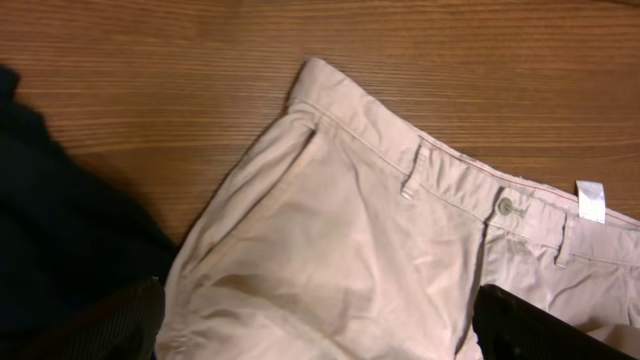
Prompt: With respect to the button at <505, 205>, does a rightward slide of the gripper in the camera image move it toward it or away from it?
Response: toward it

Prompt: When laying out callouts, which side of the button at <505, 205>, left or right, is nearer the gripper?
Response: left

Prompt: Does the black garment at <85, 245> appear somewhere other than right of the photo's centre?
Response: yes

